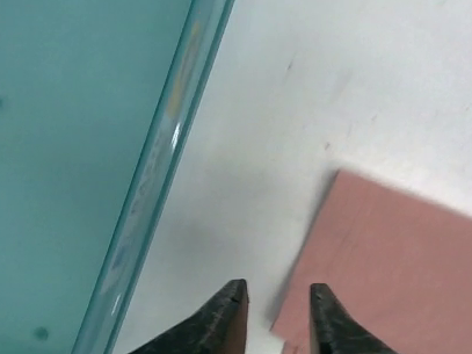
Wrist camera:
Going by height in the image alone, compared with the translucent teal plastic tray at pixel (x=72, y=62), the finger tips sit lower.
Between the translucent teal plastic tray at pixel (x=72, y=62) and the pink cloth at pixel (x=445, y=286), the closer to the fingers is the pink cloth.
